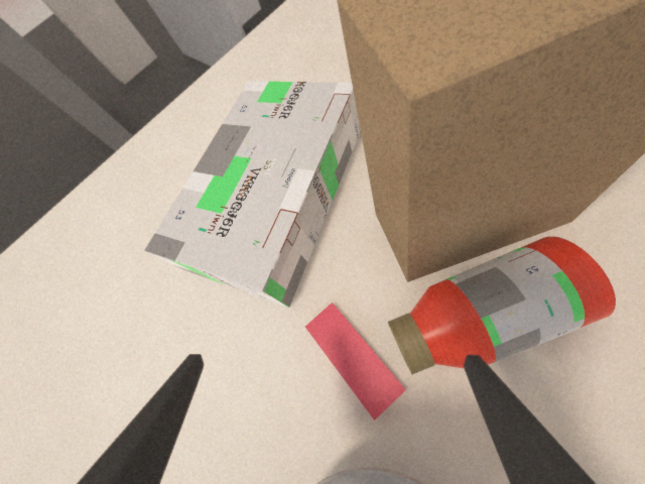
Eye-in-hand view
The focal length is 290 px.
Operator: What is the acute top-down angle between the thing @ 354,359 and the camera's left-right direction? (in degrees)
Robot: Approx. 51 degrees
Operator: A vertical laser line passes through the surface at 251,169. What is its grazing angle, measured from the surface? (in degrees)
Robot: Approx. 90 degrees
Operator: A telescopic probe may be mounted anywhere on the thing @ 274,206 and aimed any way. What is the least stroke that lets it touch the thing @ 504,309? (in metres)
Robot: Approx. 0.072 m
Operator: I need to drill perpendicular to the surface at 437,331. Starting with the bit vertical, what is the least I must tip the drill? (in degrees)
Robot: Approx. 29 degrees
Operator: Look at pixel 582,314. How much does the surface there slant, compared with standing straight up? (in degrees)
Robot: Approx. 39 degrees
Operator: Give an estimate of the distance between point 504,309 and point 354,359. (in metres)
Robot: Approx. 0.091 m
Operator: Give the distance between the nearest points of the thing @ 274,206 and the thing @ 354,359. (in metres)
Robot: Approx. 0.020 m
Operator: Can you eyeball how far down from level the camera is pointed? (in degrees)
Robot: Approx. 61 degrees
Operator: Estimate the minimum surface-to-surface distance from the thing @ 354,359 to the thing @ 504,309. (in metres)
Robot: Approx. 0.012 m
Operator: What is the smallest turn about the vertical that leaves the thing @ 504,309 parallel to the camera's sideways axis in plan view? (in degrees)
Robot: Approx. 20 degrees
